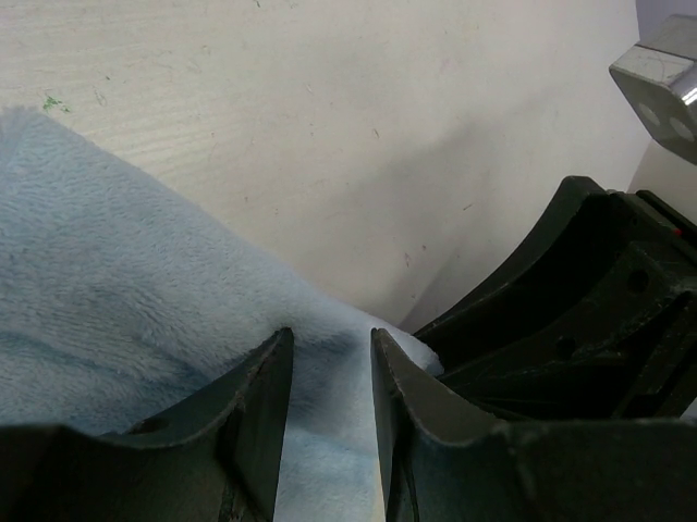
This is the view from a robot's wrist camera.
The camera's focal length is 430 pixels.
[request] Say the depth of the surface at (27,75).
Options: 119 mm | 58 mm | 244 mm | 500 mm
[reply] 119 mm
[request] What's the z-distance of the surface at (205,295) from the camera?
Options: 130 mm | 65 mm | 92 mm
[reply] 130 mm
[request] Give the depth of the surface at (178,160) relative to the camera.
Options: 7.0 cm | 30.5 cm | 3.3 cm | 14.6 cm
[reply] 14.6 cm
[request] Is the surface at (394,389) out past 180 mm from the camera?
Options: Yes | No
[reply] No
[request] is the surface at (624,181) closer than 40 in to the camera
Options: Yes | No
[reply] Yes
